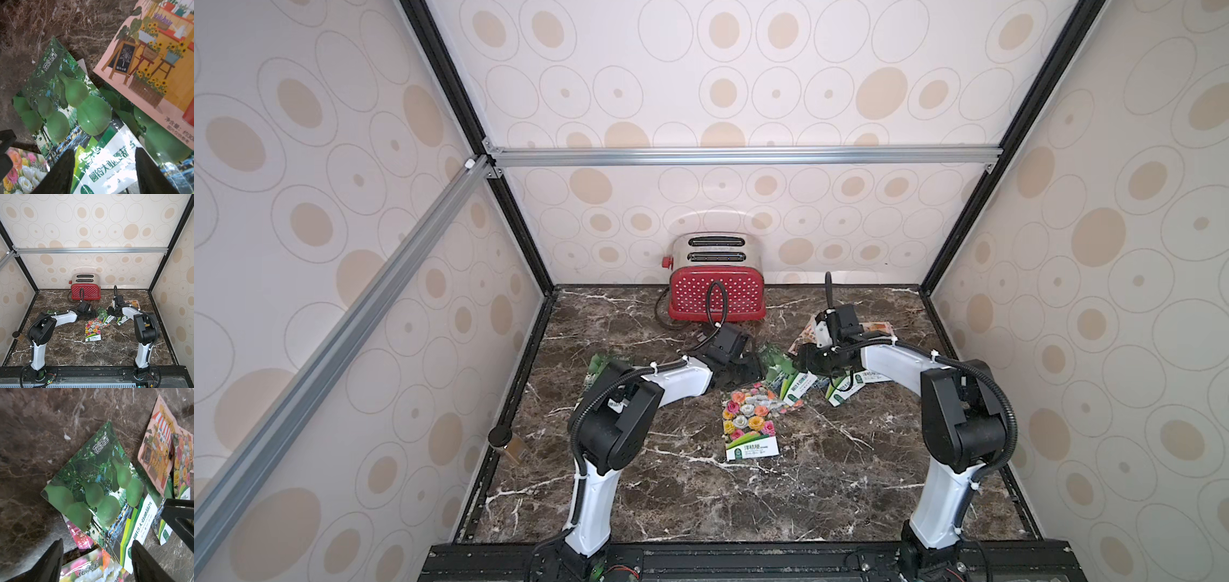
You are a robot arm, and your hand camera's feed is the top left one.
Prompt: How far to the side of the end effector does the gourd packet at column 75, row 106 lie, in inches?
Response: 1.4 in to the left

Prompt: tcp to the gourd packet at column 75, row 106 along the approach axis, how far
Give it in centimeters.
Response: 5.5 cm

